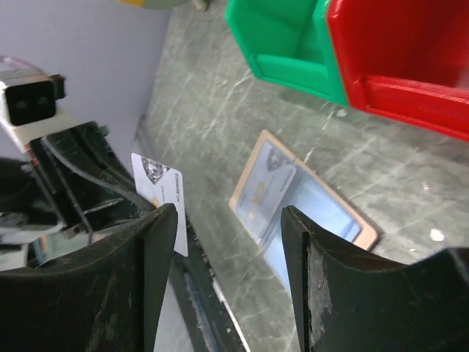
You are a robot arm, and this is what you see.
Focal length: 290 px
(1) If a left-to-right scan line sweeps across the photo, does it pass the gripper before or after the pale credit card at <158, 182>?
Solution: after
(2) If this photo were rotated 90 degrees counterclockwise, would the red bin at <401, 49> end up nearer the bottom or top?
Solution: top
